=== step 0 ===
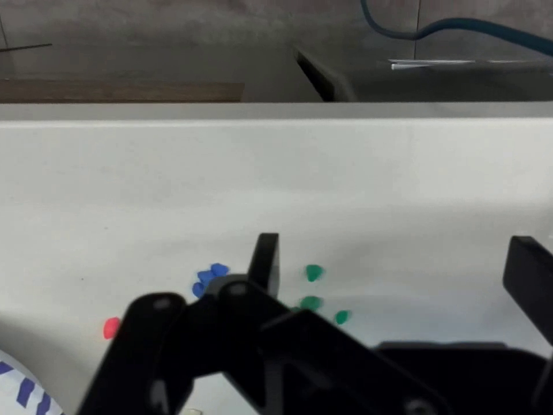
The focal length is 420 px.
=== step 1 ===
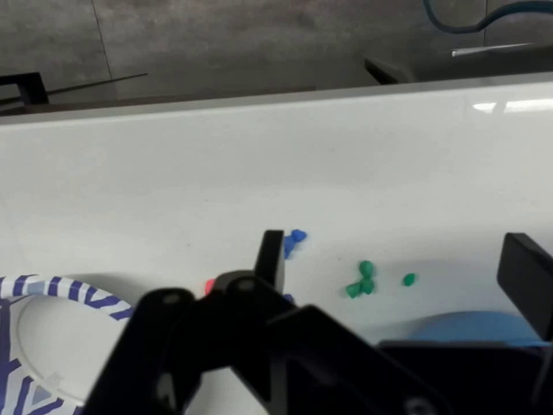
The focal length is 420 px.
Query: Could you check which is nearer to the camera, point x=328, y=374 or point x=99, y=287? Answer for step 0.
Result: Point x=328, y=374.
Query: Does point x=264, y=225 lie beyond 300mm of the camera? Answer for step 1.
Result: no
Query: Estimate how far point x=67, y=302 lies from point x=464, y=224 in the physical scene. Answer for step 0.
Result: About 208mm, straight-line.
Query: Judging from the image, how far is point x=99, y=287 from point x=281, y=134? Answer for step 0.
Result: Approximately 121mm.
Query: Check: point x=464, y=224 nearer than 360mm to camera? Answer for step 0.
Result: yes
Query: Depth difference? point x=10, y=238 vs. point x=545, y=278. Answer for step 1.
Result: 150mm more distance.
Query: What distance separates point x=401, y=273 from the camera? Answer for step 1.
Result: I'd say 250mm.
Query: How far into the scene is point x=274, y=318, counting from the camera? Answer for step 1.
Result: I'd estimate 96mm.
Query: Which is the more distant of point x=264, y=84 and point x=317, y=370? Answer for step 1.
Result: Point x=264, y=84 is deeper.
